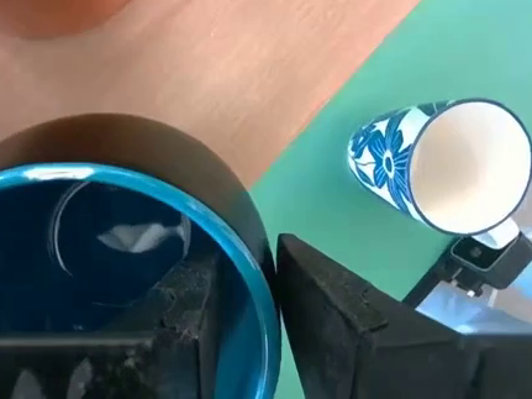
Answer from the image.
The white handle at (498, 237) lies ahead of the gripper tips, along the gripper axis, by 13.7 centimeters.
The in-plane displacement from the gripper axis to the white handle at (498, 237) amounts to 17.7 centimeters to the right and 7.0 centimeters down.
